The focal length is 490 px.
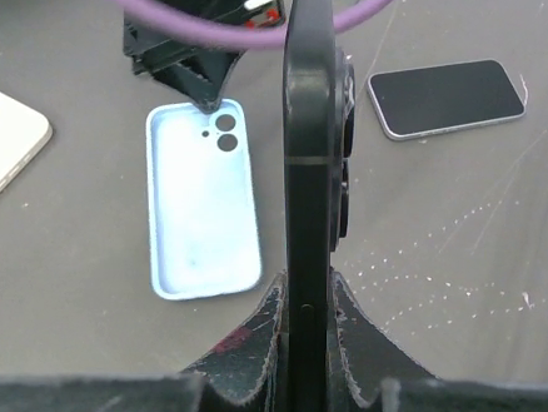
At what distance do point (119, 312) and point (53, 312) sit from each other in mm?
45

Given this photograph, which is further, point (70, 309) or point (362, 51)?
point (362, 51)

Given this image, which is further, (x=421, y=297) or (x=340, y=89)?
(x=421, y=297)

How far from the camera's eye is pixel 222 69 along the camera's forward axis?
0.347 metres

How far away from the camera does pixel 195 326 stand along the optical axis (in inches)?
13.98

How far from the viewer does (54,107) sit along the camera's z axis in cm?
43.1

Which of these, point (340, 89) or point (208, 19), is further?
point (208, 19)

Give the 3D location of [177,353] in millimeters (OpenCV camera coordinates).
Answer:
(-67, 102, 346)

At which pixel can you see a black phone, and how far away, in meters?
(312, 97), 0.075 meters

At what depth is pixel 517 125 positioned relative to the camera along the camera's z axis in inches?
17.68

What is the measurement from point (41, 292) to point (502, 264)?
1.155ft

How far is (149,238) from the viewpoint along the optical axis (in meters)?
0.382

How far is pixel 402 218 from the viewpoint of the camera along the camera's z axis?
0.400m

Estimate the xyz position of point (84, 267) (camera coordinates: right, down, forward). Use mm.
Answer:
(-137, 45, 371)

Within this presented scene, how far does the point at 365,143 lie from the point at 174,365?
9.45 inches

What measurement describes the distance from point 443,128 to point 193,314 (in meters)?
0.270

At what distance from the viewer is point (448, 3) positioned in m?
0.518

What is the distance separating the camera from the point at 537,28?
1.671ft
